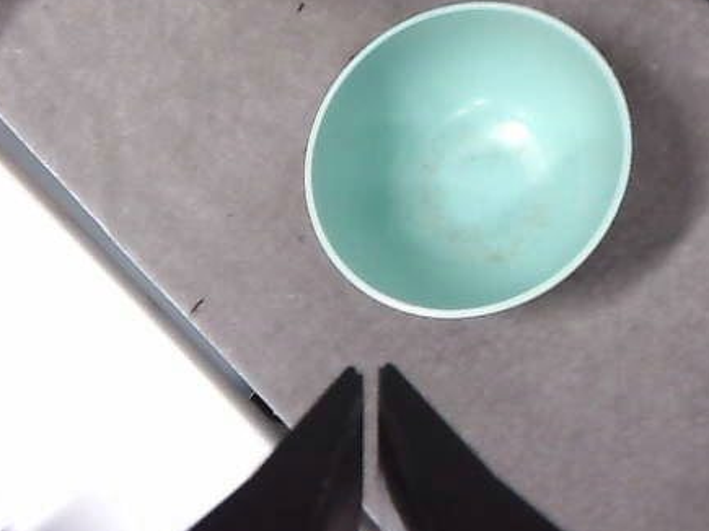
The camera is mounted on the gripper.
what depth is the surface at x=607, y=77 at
25.2 centimeters
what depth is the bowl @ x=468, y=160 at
31.6 centimeters
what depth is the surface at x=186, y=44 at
38.6 centimeters
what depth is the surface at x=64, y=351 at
37.2 centimeters
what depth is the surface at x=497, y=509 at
8.0 centimeters
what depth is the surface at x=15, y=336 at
38.4 centimeters
